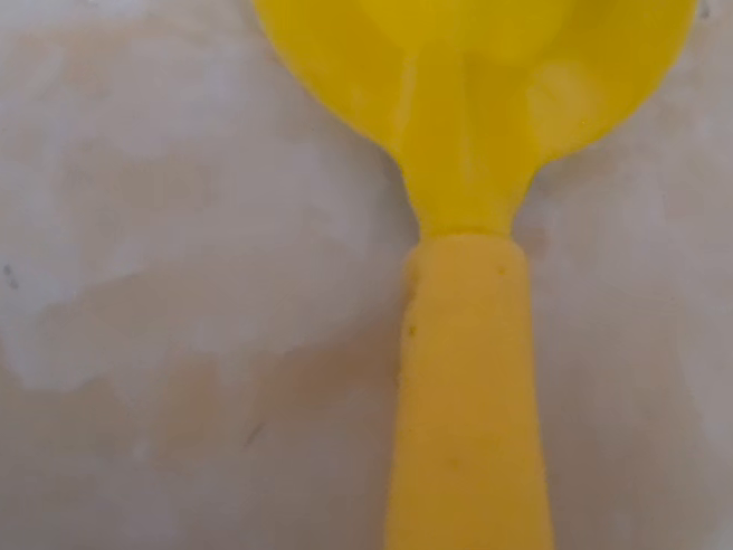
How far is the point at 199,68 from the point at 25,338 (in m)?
0.04

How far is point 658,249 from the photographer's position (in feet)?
0.39

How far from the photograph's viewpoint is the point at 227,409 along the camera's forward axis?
0.357ft

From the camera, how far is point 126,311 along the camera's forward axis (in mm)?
110

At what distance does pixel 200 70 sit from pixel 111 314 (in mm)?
36

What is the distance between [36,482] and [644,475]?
3.35 inches

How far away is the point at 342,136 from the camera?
117 millimetres

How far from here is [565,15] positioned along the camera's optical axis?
0.11 meters

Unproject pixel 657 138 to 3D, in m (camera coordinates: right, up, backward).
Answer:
(0.050, 0.022, -0.122)

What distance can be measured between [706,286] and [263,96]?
76 mm

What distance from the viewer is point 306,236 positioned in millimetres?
114

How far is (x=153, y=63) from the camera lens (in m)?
0.12

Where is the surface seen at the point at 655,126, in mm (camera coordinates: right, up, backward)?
(50, 24, -122)

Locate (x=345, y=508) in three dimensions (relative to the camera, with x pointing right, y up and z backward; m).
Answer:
(-0.002, -0.031, -0.107)

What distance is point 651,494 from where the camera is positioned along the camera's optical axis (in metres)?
0.11

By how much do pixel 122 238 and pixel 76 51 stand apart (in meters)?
0.03

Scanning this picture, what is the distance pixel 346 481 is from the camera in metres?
0.11
